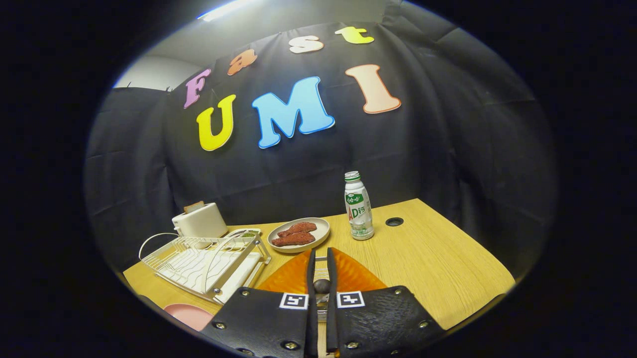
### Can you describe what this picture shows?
A fisheye view past a gripper's orange-tipped jaws shows a wooden table with a wire rack, a plate of reddish-brown items and a bottle, in front of a black curtain with colourful letters.

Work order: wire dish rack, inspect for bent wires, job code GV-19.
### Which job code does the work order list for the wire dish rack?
GV-19

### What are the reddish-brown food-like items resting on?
A pale plate

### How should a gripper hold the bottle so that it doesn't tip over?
Around its body, keeping it upright

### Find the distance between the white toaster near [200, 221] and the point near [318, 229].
Around 47.1 centimeters

